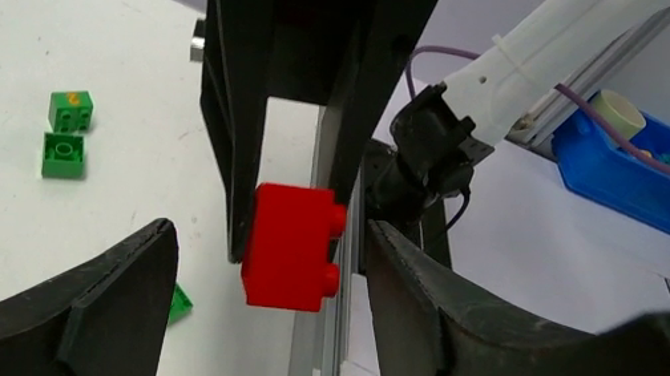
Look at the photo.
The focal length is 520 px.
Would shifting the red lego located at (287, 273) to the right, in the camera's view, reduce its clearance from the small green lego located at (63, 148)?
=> no
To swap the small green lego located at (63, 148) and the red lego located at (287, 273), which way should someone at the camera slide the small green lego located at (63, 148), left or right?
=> right
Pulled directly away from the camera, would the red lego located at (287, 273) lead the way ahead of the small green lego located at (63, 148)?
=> no
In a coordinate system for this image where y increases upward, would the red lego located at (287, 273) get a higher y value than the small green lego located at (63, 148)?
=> no
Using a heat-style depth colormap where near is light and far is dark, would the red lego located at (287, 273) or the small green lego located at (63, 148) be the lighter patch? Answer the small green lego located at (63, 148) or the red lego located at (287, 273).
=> the red lego
